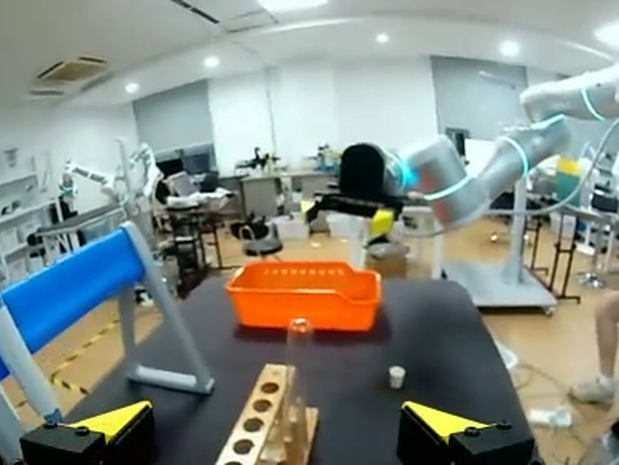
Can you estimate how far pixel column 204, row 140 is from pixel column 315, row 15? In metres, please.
roughly 3.16 meters

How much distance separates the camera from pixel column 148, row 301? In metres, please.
roughly 2.52 meters

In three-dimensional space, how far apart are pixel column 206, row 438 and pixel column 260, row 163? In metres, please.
roughly 4.41 meters

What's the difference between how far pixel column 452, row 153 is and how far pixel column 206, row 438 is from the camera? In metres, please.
roughly 0.20 meters

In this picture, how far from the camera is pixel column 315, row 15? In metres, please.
roughly 3.28 meters

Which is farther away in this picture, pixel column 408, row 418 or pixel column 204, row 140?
pixel column 204, row 140

